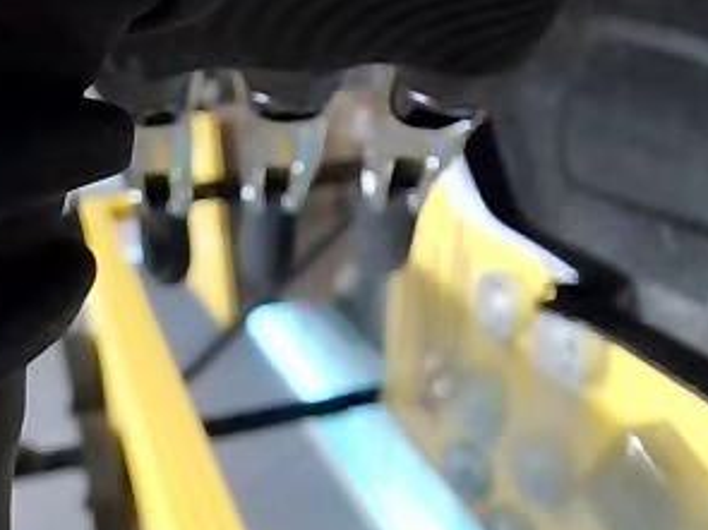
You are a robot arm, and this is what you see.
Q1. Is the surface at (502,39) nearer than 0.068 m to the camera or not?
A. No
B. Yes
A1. A

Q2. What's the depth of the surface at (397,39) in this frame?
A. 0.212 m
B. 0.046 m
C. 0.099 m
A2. C

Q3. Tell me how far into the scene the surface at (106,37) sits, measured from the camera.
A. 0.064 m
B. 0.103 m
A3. A

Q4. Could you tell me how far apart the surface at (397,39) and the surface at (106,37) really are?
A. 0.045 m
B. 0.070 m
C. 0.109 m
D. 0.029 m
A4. A

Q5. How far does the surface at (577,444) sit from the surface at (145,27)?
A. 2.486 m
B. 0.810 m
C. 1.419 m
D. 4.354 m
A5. B

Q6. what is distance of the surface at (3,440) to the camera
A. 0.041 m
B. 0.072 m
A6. B

